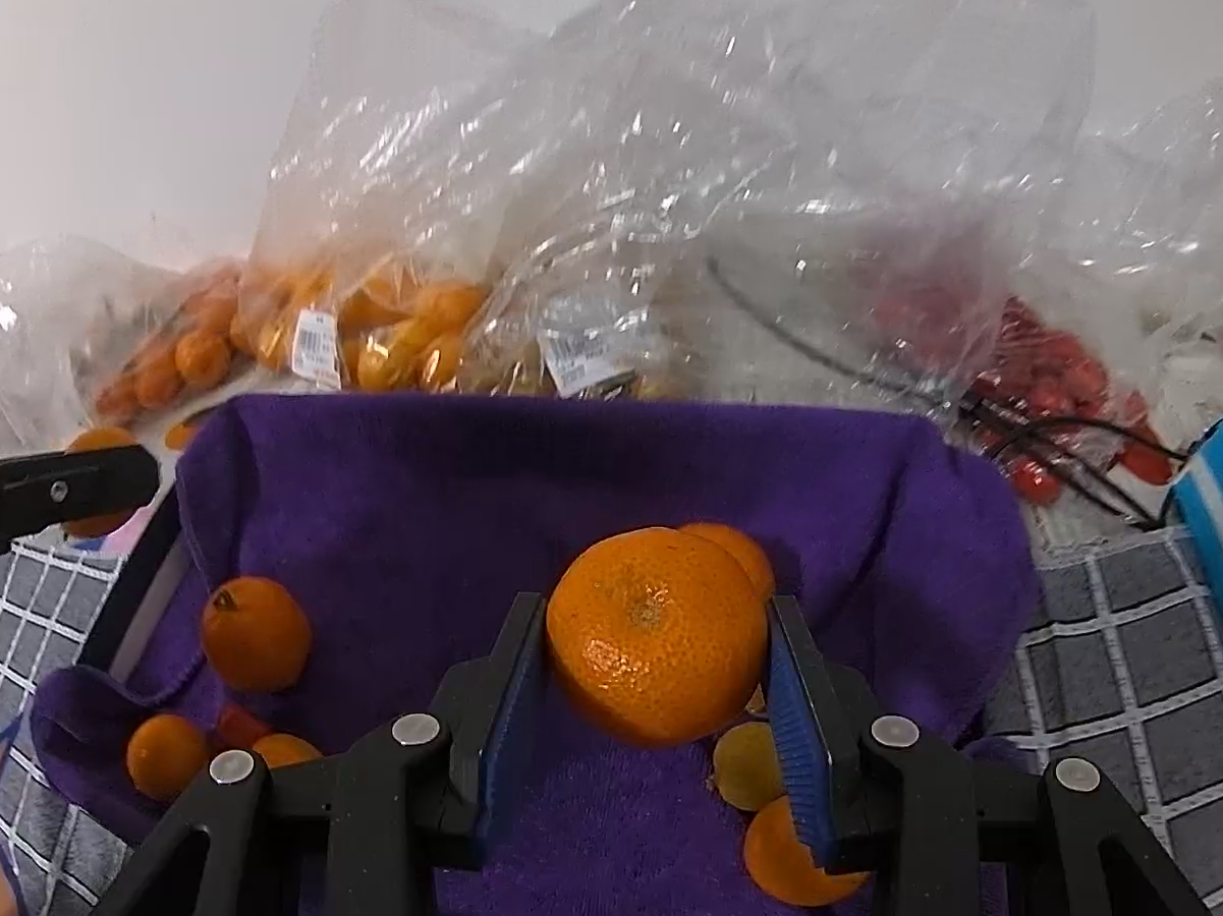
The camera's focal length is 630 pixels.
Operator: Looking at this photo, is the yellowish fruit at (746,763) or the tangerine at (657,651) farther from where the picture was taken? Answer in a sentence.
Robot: The yellowish fruit lies farther out.
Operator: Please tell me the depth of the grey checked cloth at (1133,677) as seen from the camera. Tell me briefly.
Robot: Close to 165 mm.
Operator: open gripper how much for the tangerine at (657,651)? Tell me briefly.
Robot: Approximately 38 mm.
